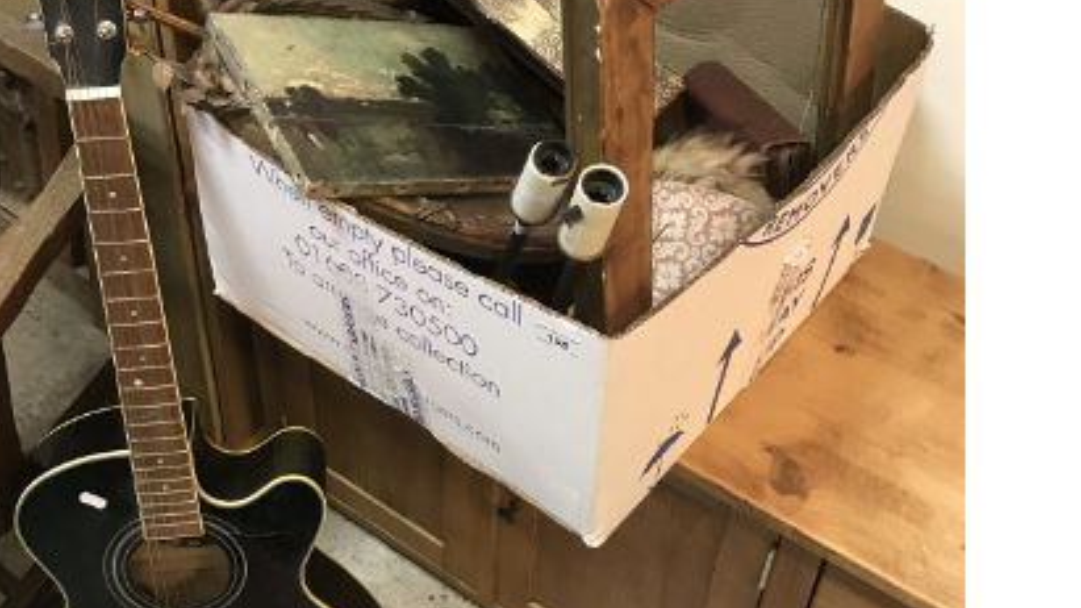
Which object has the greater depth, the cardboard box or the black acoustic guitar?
The black acoustic guitar lies farther out.
